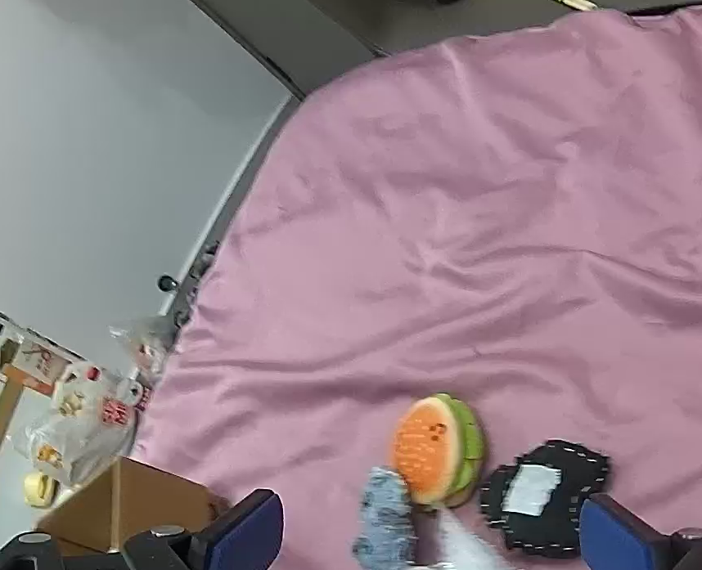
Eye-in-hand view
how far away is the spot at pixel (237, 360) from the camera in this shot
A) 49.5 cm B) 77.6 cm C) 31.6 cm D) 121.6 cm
A) 49.5 cm

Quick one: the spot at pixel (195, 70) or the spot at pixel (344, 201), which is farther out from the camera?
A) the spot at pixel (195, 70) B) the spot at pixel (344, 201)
A) the spot at pixel (195, 70)

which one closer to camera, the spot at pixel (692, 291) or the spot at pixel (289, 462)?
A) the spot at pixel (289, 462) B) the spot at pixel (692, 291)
B) the spot at pixel (692, 291)

